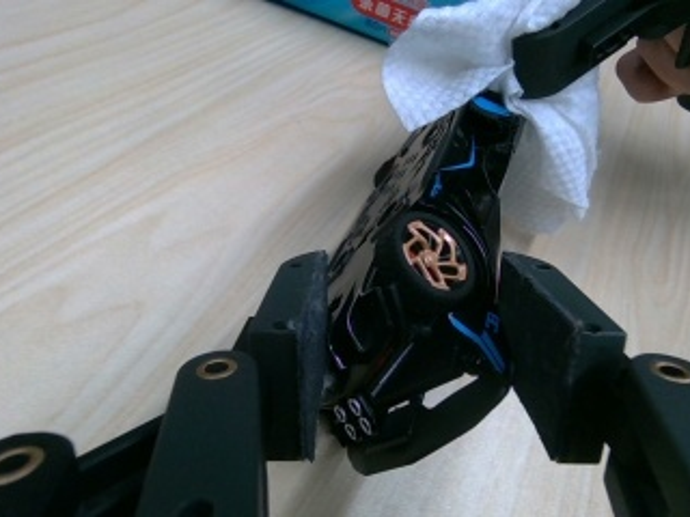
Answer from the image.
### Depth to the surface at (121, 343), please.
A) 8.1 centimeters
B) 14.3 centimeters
B) 14.3 centimeters

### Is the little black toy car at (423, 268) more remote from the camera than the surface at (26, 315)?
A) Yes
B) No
B) No

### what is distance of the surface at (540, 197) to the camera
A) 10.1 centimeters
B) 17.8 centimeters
B) 17.8 centimeters

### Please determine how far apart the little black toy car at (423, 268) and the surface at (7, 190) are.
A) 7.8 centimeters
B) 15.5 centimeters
B) 15.5 centimeters

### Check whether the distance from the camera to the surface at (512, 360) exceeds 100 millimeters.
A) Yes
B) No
B) No

